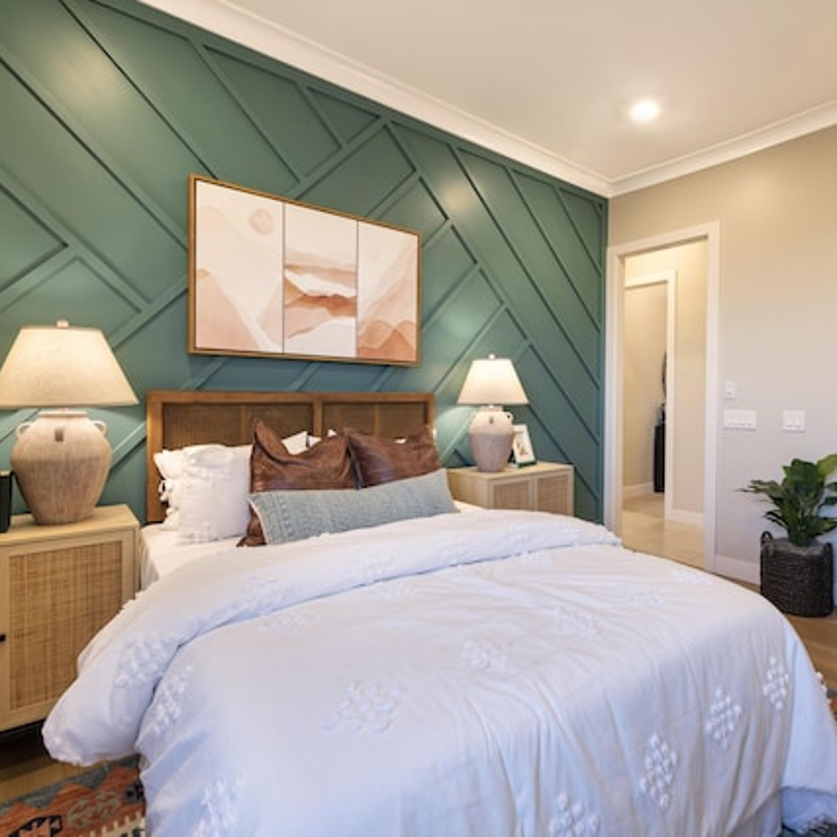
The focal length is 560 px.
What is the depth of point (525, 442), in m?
3.607
